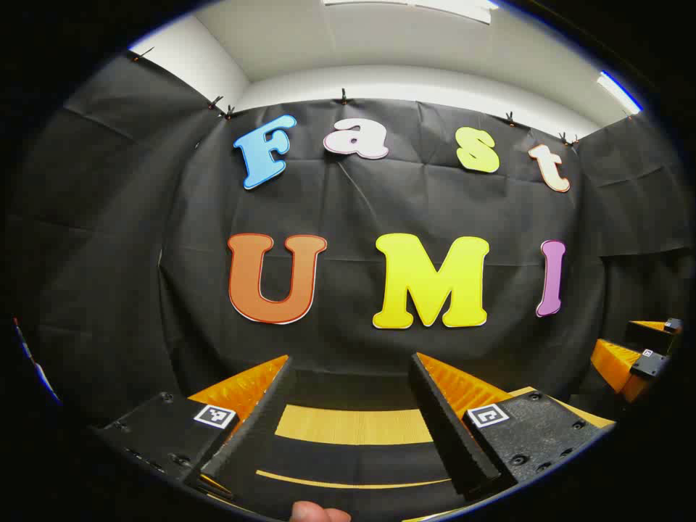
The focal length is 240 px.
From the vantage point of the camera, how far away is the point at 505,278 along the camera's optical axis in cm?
67.2

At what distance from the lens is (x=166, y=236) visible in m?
0.714

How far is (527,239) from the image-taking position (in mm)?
683

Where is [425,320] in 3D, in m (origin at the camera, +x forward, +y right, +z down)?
(0.660, 0.235, 0.208)

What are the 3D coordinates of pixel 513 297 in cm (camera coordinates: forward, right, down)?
(66.3, 58.7, 14.7)

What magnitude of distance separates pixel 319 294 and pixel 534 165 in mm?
1113

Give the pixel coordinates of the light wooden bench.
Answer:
[353,424]

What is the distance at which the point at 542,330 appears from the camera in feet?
2.121

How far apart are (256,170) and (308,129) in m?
0.266

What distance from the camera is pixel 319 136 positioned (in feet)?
2.436

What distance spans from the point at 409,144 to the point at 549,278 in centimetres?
78.5

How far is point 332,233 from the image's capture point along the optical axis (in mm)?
703

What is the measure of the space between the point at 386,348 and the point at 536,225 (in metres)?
0.781

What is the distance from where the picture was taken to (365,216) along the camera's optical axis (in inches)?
27.35

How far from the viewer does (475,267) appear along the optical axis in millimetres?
667
